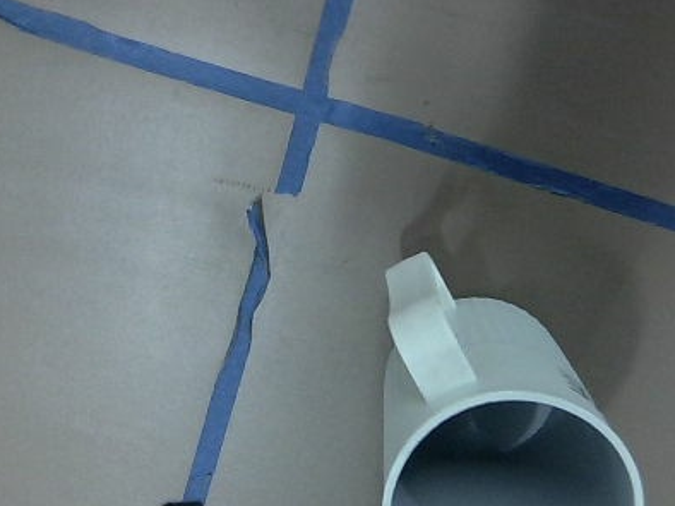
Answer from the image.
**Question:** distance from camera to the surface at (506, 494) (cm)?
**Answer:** approximately 31.6 cm

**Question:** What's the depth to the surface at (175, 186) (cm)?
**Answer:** approximately 31.3 cm

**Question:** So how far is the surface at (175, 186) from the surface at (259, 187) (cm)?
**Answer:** approximately 3.3 cm

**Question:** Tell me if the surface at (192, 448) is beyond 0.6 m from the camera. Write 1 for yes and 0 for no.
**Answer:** 0

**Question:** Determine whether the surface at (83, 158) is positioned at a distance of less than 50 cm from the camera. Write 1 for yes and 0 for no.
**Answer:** 1

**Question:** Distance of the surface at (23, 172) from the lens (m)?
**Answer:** approximately 0.314 m

